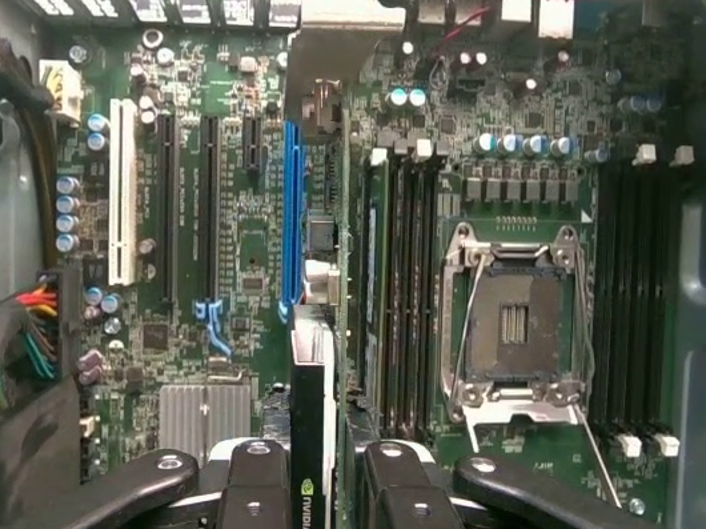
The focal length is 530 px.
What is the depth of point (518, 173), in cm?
26.8
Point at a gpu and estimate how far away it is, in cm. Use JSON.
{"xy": [311, 400], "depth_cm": 12.5}
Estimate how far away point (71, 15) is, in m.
0.240
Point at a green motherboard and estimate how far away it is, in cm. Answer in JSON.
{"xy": [237, 307], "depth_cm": 26.2}
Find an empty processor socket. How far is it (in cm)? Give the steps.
Pixel: (520, 321)
Edges: (512, 382), (518, 267)
Size in pixels = √((518 - 512)² + (382 - 267)²) = 115 px
Physical size ≈ 5.9 cm
Distance = focal length × physical size / size in pixels = 530 × 5.9 / 115 = 27.2 cm
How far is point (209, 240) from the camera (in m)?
0.254
